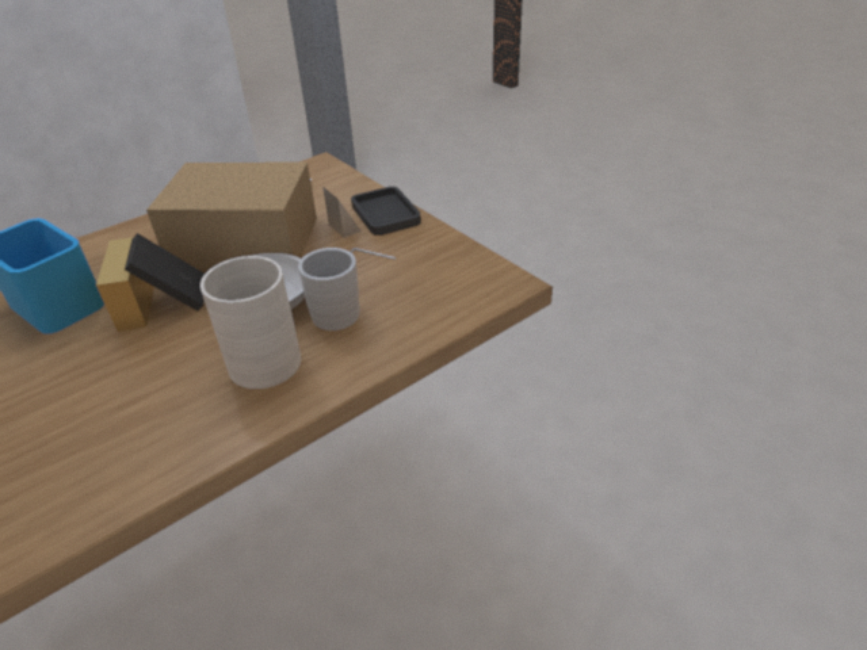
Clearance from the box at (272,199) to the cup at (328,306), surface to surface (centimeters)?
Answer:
8.2
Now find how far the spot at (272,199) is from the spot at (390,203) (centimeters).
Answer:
20.7
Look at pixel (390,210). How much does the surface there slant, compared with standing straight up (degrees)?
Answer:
90
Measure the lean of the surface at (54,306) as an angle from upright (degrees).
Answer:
0
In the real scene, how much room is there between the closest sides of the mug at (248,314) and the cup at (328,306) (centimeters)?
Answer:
3.4
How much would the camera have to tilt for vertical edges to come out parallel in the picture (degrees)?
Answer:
39
